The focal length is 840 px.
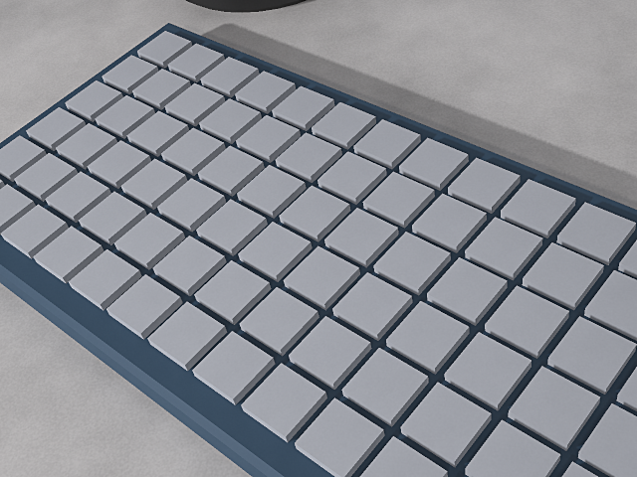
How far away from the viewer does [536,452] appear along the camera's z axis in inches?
7.79

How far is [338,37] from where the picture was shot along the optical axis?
0.355m

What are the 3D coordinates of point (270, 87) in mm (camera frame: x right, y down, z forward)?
(-18, -56, 310)

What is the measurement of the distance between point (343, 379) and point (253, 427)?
0.027m

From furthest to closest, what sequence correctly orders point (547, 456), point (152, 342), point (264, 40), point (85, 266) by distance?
point (264, 40) → point (85, 266) → point (152, 342) → point (547, 456)

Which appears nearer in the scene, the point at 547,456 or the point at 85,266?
the point at 547,456

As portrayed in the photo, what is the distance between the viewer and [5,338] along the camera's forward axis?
0.270 metres

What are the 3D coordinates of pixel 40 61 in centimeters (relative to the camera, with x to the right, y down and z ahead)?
(-12.6, -8.1, 37.9)

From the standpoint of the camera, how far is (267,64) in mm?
326

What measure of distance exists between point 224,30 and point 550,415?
0.238 meters

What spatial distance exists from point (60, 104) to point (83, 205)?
0.066 meters

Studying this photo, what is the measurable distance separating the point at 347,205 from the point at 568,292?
0.073m

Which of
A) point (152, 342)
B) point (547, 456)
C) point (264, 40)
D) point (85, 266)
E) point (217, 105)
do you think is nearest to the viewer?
point (547, 456)

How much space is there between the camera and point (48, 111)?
32.7 centimetres

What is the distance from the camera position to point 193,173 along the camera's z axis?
0.287 metres

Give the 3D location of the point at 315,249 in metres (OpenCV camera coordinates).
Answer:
(-0.001, 0.003, 0.252)

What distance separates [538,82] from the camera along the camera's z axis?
31.5 centimetres

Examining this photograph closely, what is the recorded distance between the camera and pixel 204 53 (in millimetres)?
332

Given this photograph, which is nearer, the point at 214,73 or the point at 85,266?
the point at 85,266

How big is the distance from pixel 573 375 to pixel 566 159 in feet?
0.321

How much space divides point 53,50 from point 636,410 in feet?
0.975

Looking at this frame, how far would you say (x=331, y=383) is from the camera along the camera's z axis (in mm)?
220
